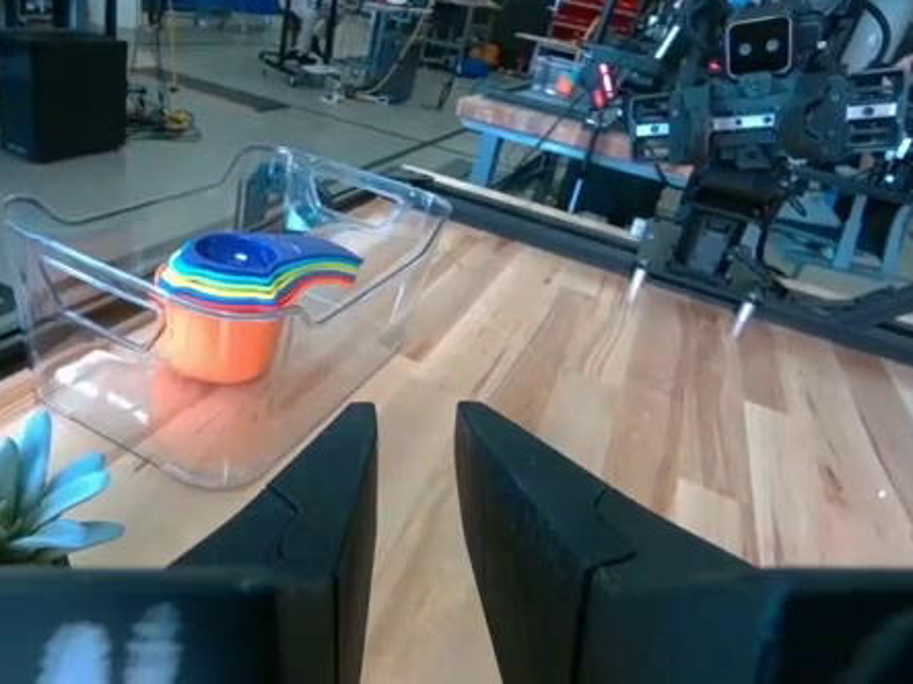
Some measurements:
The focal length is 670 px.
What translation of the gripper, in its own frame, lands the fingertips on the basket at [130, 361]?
left: 14.3 cm; down: 9.8 cm; forward: 25.5 cm
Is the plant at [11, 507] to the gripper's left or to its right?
left
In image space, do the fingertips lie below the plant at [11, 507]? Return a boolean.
false
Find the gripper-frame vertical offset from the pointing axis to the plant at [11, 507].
down: 5.8 cm
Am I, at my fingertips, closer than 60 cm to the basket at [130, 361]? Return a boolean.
true
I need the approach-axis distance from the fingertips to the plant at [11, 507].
6.0 cm
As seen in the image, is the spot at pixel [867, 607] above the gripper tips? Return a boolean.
false
